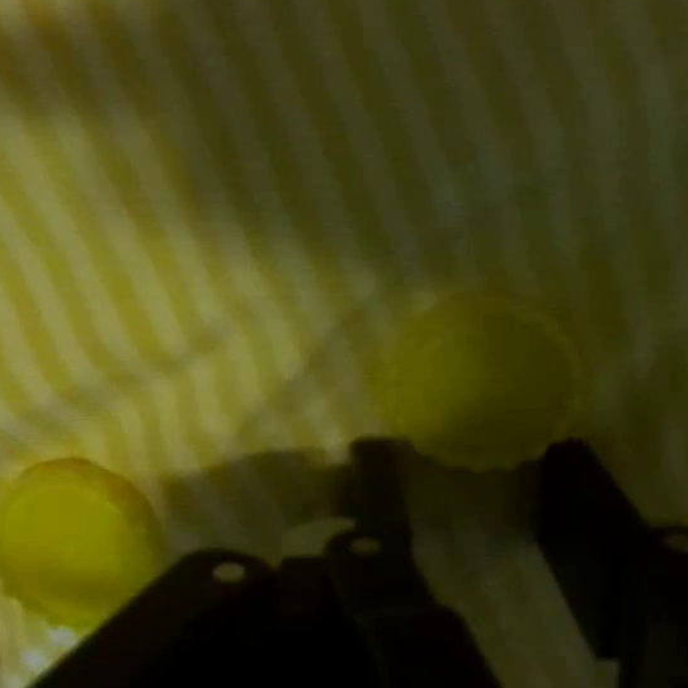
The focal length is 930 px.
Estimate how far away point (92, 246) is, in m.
0.15
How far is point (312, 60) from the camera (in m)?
0.14
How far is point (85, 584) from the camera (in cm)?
17.1
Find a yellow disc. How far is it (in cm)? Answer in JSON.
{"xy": [480, 373], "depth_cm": 15.1}
